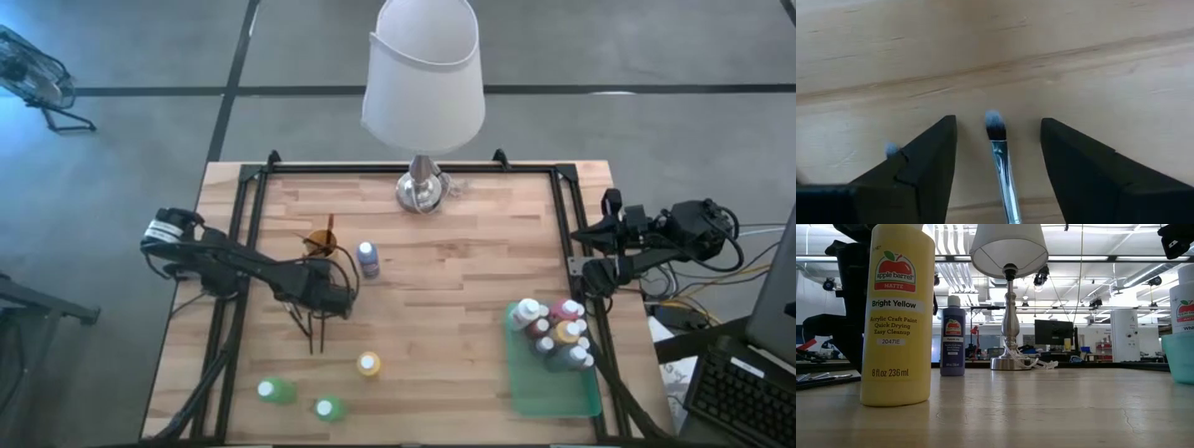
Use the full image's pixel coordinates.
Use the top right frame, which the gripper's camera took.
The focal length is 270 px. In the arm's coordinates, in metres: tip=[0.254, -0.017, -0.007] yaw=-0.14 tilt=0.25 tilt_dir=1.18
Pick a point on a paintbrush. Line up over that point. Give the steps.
Paintbrush: at (999, 162)
Spot straight below the gripper: (999, 128)
Error right in the picture ≈ -0.001 m
Error up in the picture ≈ -0.012 m
Picture right, in the arm's axes = (cos(yaw), sin(yaw)) = (cos(-0.14), sin(-0.14)) = (0.990, -0.140)
Picture up, in the arm's axes = (-sin(yaw), cos(yaw)) = (0.140, 0.990)
Move = error right · picture right + error up · picture up = -0.001 · (0.990, -0.140) + (-0.012) · (0.140, 0.990) = (-0.003, -0.012) m
New position = tip + move = (0.254, -0.017) + (-0.003, -0.012) = (0.251, -0.029) m
Length of the move = √((-0.003)² + (-0.012)²) = 0.012 m
Lined up before the move (within 0.02 m)? 0.012 < 0.02, so yes
